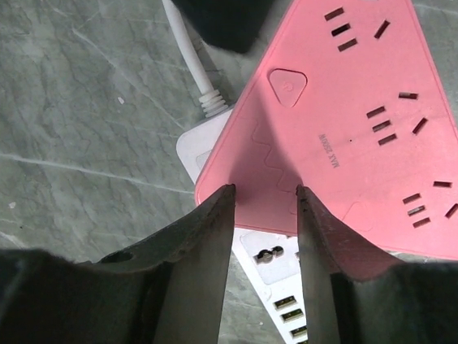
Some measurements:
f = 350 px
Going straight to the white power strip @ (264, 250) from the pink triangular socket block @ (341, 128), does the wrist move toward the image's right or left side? left
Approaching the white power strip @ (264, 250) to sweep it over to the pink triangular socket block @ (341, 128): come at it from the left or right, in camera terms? left
